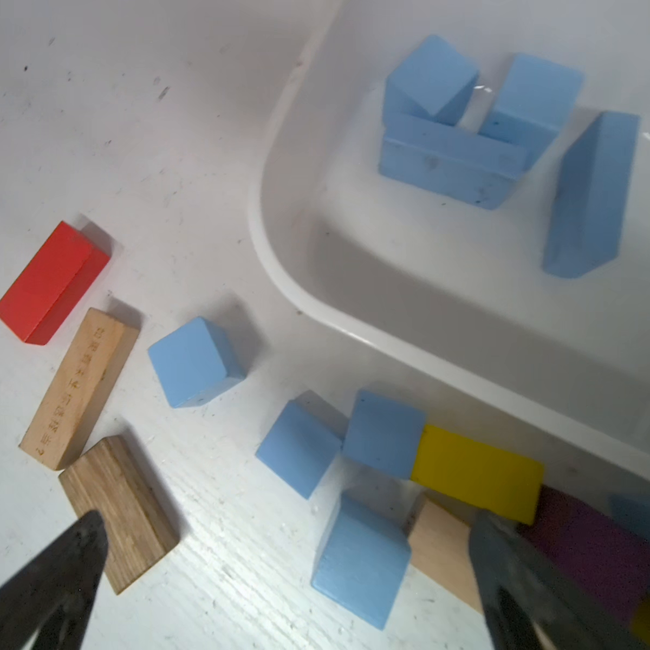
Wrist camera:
Q1. what move in the camera's directions, left/right, up/down and forward/back, gets the blue cube at pixel (x=300, y=448) to where the long blue building block at pixel (x=448, y=161) is? A rough figure will do.
A1. right: 7 centimeters; up: 12 centimeters; back: 0 centimeters

Q2. Is the blue cube at pixel (x=300, y=448) slimmer than 6 centimeters? True or false?
A2. true

